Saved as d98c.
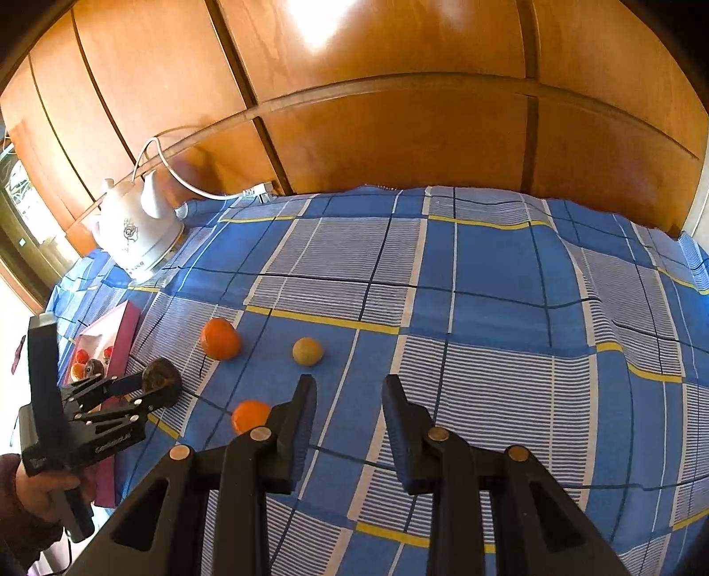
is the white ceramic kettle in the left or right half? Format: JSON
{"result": "left"}
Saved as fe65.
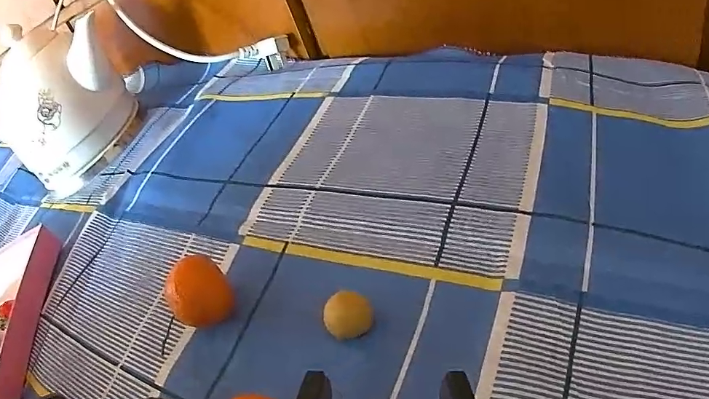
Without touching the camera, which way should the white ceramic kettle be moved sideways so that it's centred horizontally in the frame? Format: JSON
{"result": "right"}
